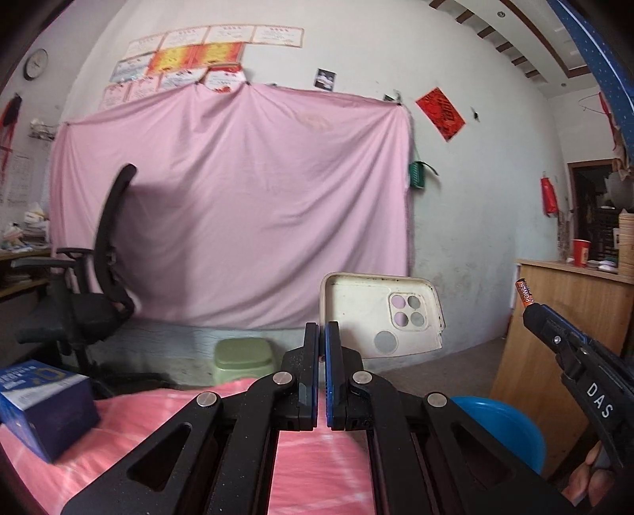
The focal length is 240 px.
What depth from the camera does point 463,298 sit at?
4.358ft

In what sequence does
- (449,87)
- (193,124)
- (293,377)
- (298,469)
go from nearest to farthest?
1. (293,377)
2. (298,469)
3. (193,124)
4. (449,87)

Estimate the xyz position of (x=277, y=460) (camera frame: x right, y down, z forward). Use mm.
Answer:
(-43, 208, 198)

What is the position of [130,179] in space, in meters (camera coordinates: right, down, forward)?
(-0.660, -0.309, 0.627)

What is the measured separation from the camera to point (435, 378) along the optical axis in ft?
3.693

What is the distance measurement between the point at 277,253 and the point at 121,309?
69.5cm

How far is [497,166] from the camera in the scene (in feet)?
4.339

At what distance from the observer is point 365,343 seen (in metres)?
0.122

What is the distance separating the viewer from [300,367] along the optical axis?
8.4 cm

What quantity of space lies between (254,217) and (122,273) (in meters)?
0.653

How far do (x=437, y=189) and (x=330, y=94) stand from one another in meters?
0.764

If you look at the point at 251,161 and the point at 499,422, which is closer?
the point at 499,422

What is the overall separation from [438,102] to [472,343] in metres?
1.648

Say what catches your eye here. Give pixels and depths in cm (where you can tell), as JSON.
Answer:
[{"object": "pink striped cloth", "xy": [131, 425]}, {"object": "blue round plastic bin", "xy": [501, 425]}, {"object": "cream-white plastic phone case", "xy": [380, 315], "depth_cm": 13.3}, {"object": "blue cardboard box", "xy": [44, 408]}]

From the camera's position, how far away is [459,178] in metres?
1.228

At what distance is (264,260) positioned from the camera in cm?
97.6

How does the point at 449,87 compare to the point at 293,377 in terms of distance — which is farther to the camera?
the point at 449,87

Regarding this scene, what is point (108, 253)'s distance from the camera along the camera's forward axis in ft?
1.864
